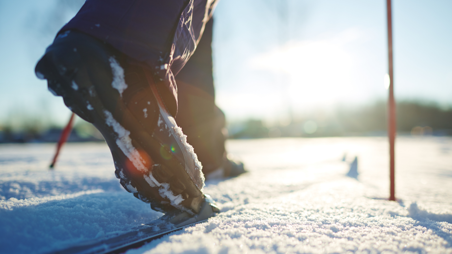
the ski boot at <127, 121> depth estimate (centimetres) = 30.7
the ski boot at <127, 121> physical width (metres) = 0.084
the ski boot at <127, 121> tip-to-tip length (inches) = 11.0
